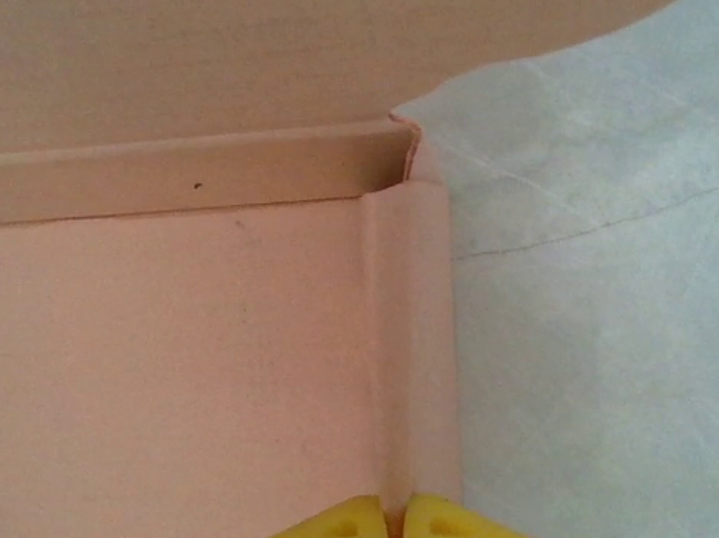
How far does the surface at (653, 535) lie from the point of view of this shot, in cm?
Approximately 11.7 centimeters.

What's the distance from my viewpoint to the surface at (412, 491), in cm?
Approximately 9.2 centimeters.

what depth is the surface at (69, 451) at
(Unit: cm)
Approximately 13.7 centimeters.

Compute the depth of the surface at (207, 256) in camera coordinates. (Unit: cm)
Approximately 12.9 centimeters.

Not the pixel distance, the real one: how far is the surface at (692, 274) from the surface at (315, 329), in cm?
Approximately 7.5 centimeters.

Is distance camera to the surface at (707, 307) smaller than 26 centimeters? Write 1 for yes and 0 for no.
1

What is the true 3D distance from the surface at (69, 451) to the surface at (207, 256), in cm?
Approximately 5.7 centimeters.

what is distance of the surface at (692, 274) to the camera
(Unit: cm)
Approximately 11.2 centimeters.

